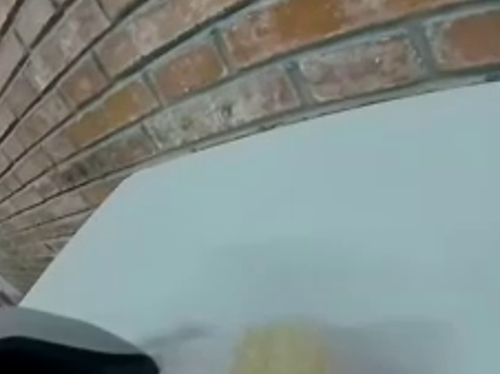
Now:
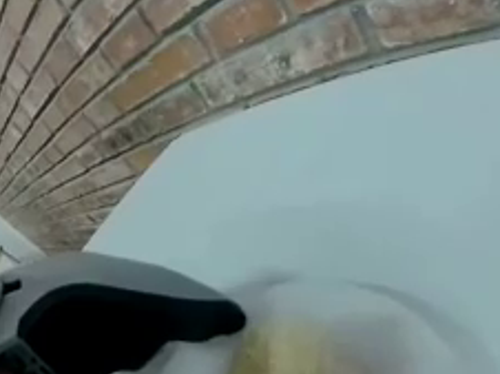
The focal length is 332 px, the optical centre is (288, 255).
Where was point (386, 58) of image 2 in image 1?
[318, 111]
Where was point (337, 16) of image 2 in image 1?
[273, 71]
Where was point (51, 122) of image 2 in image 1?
[11, 152]
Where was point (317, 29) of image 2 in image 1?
[255, 83]
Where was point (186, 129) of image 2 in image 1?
[138, 168]
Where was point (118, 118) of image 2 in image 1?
[73, 153]
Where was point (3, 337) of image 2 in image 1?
out of view
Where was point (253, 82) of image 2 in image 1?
[198, 128]
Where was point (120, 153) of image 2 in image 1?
[76, 187]
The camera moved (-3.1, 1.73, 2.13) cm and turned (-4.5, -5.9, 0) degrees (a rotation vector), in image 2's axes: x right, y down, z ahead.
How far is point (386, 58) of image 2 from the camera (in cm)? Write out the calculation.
Match in image 1: (318, 111)
Lens distortion: too large to triangulate
Depth by eye: about 29.3 cm
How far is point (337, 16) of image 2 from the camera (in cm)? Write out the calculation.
Match in image 1: (273, 71)
Lens distortion: too large to triangulate
Depth by eye: about 27.7 cm
